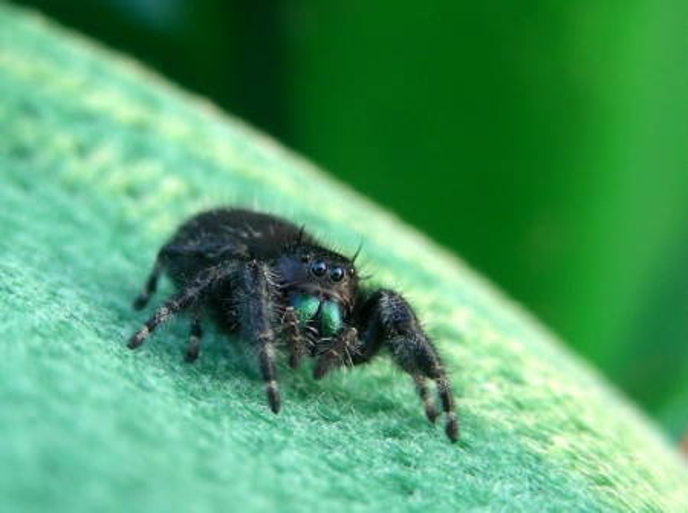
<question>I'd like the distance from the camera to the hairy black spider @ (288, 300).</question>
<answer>About 7 cm.</answer>
